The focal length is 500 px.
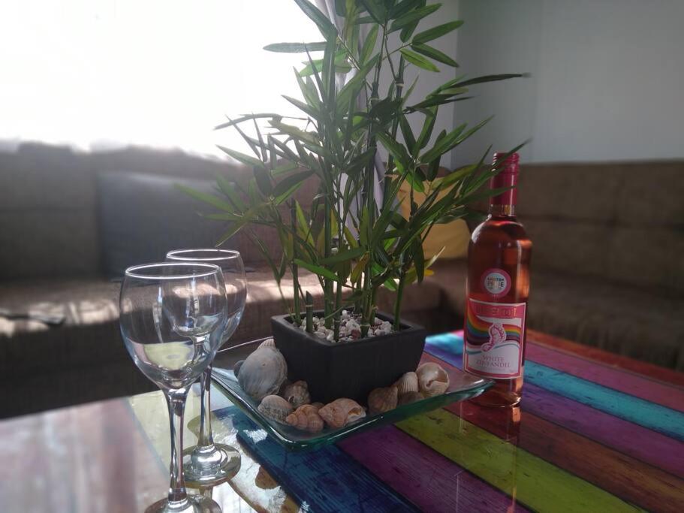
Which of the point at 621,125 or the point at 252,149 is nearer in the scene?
the point at 252,149

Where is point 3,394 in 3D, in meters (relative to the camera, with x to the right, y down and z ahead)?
(-0.80, 0.32, 1.17)

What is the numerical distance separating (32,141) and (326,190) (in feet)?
5.19

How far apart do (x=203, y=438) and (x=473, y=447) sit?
0.29 metres

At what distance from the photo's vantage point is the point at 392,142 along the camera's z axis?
506 millimetres

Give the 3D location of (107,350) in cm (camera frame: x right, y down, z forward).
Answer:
(-57, 23, 121)

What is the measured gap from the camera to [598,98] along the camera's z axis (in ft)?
7.65

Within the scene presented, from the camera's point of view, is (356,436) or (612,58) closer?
(356,436)

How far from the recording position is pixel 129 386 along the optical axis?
51.4 inches

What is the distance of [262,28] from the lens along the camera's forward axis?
232cm

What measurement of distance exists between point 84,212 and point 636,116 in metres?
2.29

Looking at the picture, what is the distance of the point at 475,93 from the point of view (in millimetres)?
2885

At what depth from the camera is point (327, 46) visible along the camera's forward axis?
47 centimetres

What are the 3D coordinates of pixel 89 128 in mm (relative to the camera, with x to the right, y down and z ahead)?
(-972, -492, 1913)

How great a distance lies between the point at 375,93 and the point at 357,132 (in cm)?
4

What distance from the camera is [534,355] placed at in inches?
34.7

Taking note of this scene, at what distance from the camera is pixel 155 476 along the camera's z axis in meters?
0.48

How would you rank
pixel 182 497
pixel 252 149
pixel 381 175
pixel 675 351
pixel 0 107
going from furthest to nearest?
pixel 0 107, pixel 675 351, pixel 381 175, pixel 252 149, pixel 182 497

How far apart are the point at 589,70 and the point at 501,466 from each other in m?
2.39

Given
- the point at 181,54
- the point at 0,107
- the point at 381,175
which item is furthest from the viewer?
the point at 181,54

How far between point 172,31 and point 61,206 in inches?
35.6

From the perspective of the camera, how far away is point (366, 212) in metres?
0.53

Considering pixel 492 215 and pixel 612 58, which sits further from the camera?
pixel 612 58
